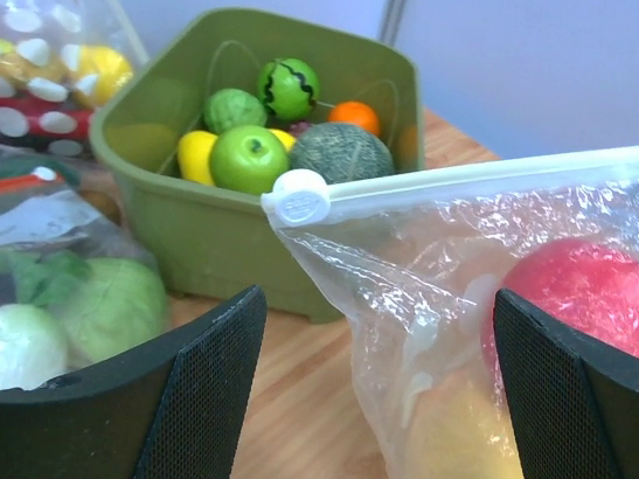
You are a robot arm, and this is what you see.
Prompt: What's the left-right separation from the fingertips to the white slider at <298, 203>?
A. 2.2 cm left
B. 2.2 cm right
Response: A.

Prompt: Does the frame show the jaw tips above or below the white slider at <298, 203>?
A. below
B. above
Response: A.

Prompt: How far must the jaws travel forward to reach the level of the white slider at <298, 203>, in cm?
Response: 1.1 cm

